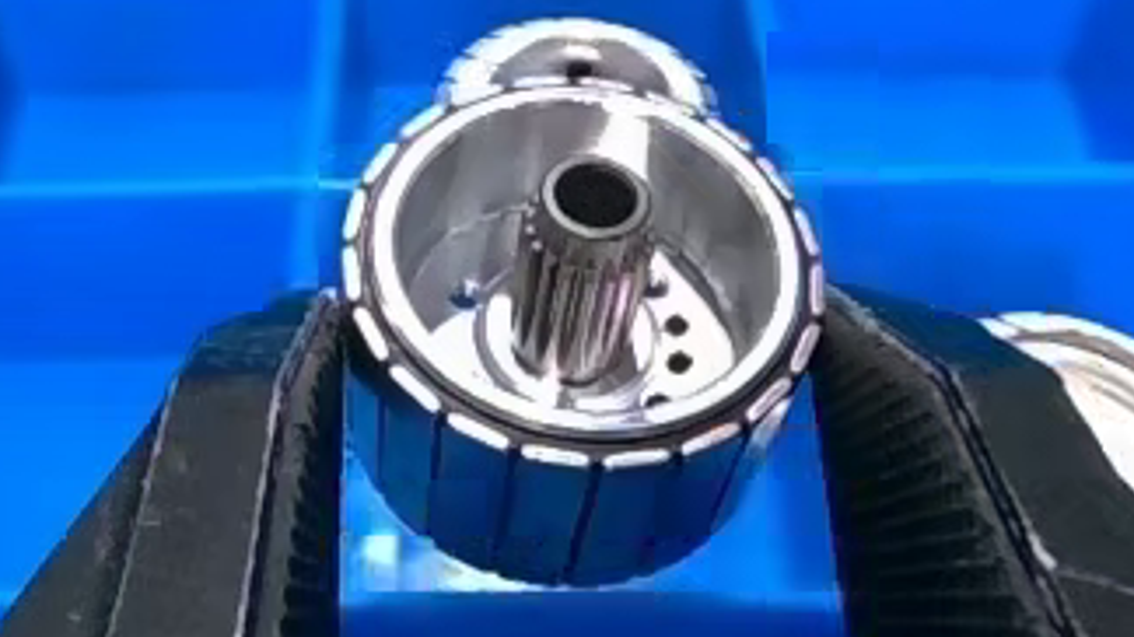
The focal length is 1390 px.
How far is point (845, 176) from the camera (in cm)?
15.2
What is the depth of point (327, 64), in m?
0.164
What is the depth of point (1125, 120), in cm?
17.8
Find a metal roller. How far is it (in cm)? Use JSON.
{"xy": [582, 271], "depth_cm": 9.0}
